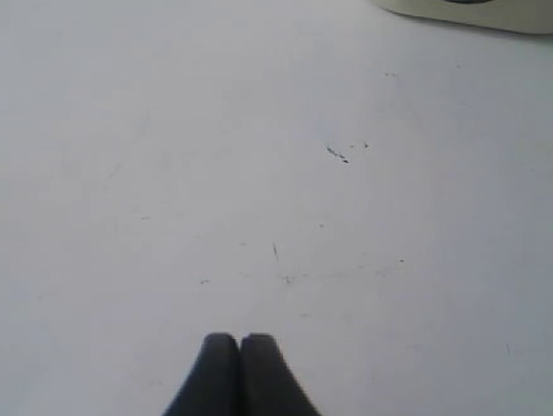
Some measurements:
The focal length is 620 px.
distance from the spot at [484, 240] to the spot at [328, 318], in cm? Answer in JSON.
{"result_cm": 8.4}
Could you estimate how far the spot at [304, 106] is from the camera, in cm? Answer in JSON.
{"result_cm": 34.2}
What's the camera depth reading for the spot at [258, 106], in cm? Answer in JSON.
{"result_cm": 33.9}
